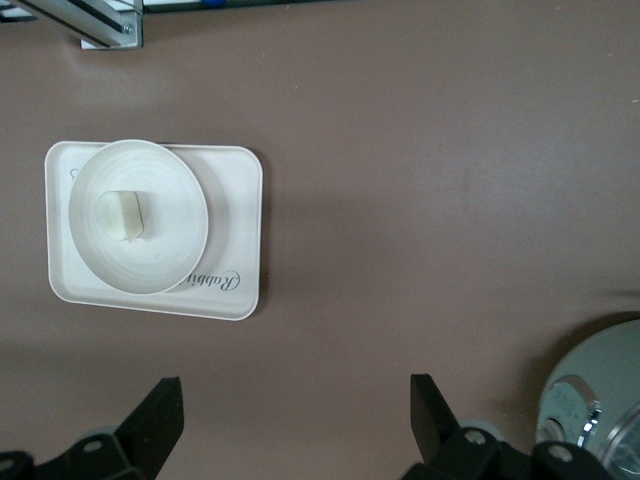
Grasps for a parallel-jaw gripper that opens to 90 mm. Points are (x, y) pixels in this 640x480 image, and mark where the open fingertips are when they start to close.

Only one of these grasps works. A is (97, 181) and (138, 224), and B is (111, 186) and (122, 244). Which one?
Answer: B

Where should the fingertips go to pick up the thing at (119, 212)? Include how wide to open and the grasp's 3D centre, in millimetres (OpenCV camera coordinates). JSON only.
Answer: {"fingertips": [[113, 182], [128, 248]], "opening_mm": 89, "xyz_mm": [-270, -34, 515]}

